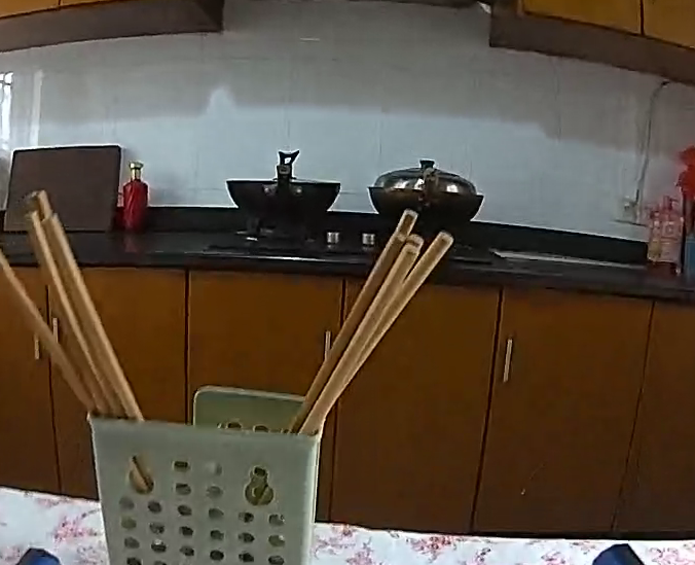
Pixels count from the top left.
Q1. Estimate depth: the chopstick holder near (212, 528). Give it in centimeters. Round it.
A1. Estimated at 33 centimeters.

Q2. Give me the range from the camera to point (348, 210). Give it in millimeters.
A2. About 1996 millimeters.

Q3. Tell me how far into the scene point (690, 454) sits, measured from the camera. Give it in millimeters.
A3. It's about 1506 millimeters away.

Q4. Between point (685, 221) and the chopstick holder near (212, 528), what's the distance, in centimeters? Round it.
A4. approx 200 centimeters

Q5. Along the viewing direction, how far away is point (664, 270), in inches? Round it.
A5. The depth is 72 inches.

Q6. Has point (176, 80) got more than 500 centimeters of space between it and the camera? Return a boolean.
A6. false

